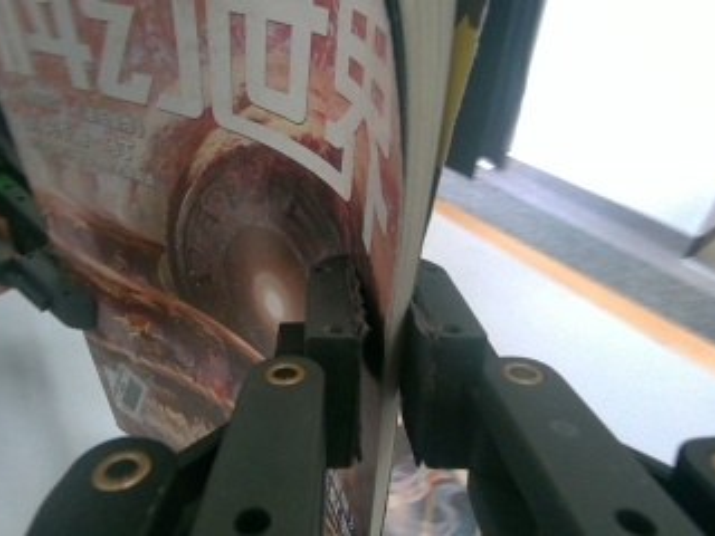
[request] Is the spot at pixel [588, 286] in excess of 0.3 m from the lens?
[A] Yes
[B] No
[reply] [A]
[request] What's the depth of the spot at pixel [655, 157] in this frame?
[A] 2.36 m
[B] 1.59 m
[C] 1.07 m
[reply] [B]
[request] Tell me how far it is between the spot at pixel [43, 284] and the spot at pixel [655, 157].
[A] 3.61 m
[B] 1.79 m
[C] 7.27 m
[D] 14.66 m
[reply] [B]
